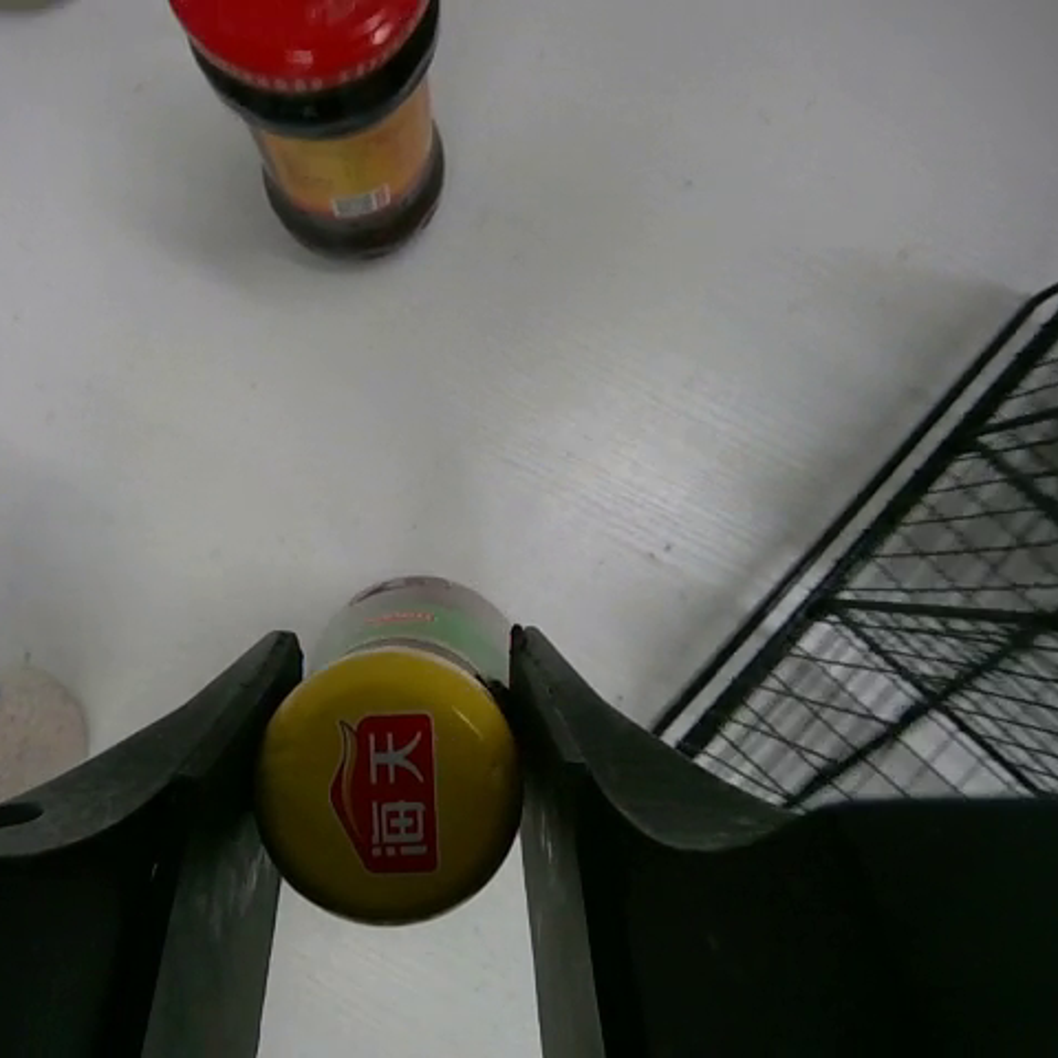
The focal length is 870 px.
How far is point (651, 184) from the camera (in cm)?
32.6
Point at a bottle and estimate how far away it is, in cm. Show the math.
Position in the image: (386, 759)
Endpoints: (262, 759), (512, 742)
Span in the image = sqrt((512 - 262)^2 + (759 - 742)^2) = 251 px
True span: about 3.1 cm
Distance = focal length * true span / span in the image = 870 * 3.1 / 251 = 10.7 cm
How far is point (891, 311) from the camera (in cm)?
32.4
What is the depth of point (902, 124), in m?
0.326
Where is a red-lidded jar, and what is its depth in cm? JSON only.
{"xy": [325, 76], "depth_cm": 19.7}
